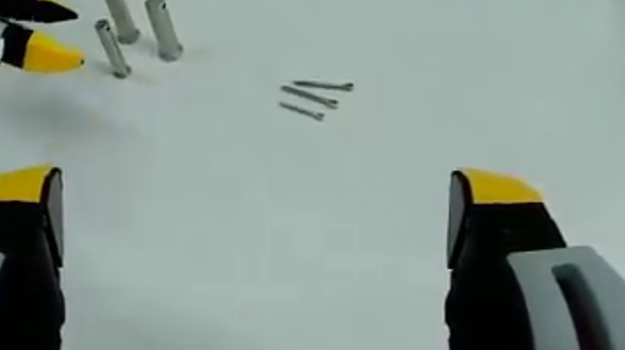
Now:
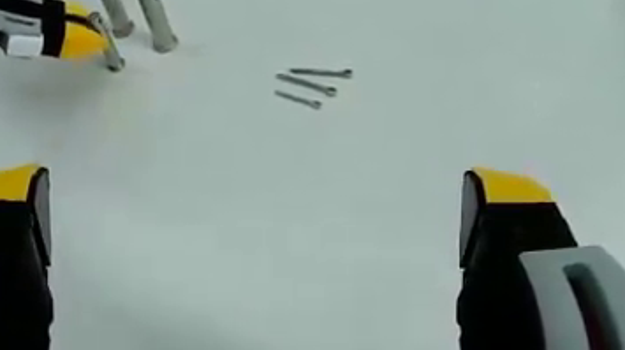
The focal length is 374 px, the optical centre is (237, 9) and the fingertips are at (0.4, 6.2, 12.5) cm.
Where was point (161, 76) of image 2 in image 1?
[166, 84]
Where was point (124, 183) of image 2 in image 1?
[129, 189]
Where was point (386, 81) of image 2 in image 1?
[386, 94]
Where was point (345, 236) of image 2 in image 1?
[345, 244]
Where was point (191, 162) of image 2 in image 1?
[196, 170]
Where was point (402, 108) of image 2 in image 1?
[401, 120]
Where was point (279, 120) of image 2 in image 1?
[282, 131]
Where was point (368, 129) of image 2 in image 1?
[368, 141]
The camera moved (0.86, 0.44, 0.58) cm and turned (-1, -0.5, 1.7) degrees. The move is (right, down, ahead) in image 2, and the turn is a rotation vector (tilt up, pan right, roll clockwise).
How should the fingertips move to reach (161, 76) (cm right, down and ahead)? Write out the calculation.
Match in image 1: (166, 84)
Lens distortion: too large to triangulate
Depth by eye ~ 33.3 cm
Right of the camera ~ -6.9 cm
Down from the camera ~ 6.2 cm
Offset = (right, down, depth) - fingertips = (-6.9, 6.2, 33.3) - (0.4, 6.2, 12.5) = (-7.3, 0.0, 20.8) cm
If I closed now, would that point be between the fingertips? no
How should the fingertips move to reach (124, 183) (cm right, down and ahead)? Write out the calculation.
Match in image 1: (129, 189)
Lens distortion: too large to triangulate
Depth by eye ~ 24.5 cm
Right of the camera ~ -8.3 cm
Down from the camera ~ 12.9 cm
Offset = (right, down, depth) - fingertips = (-8.3, 12.9, 24.5) - (0.4, 6.2, 12.5) = (-8.7, 6.7, 12.0) cm
If I closed now, would that point be between the fingertips? no
